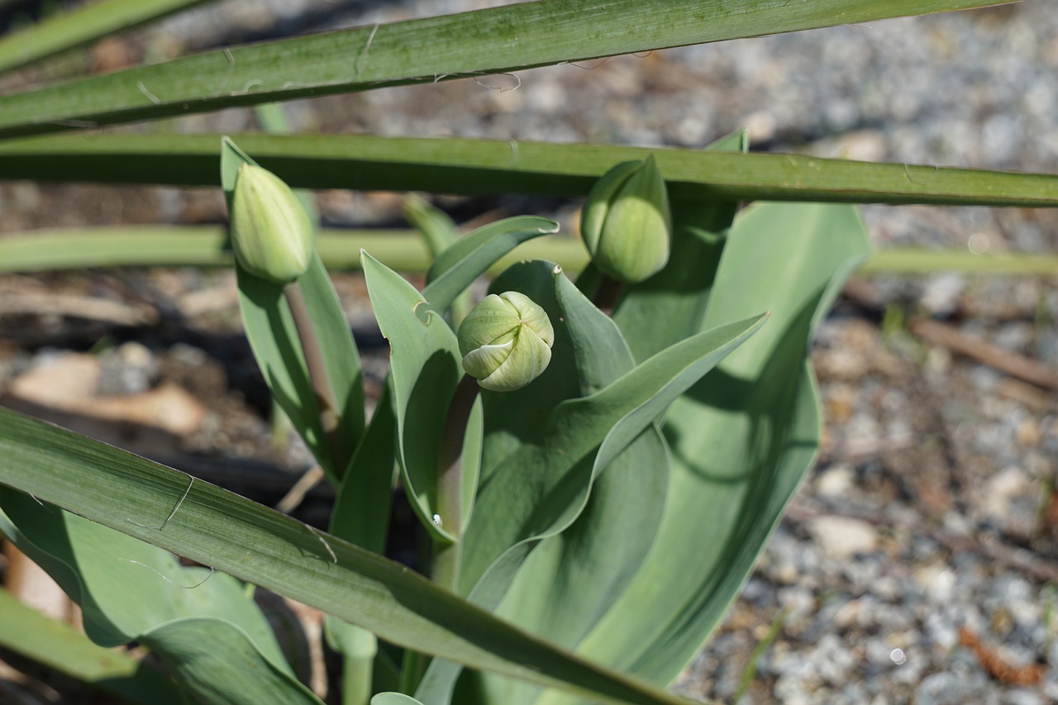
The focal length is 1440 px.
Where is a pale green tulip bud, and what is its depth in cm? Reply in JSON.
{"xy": [628, 221], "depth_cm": 38.0}
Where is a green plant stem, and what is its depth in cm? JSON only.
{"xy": [316, 372], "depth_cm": 41.0}
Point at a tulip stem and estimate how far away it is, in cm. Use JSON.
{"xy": [453, 481], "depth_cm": 38.1}
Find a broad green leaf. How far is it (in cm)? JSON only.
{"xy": [734, 437], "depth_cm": 44.6}
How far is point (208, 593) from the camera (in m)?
0.404
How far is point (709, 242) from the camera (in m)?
0.411
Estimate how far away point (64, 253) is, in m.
0.626
